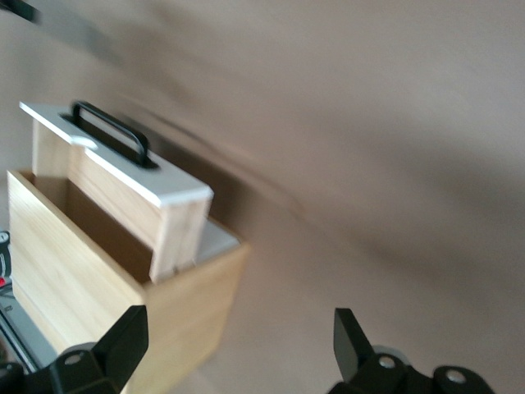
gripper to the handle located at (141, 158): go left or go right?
left
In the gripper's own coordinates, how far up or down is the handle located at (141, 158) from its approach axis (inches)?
up by 3.3
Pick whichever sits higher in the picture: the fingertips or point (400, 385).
the fingertips
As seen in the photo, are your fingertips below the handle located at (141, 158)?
yes
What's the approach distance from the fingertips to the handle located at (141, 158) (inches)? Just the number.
9.5
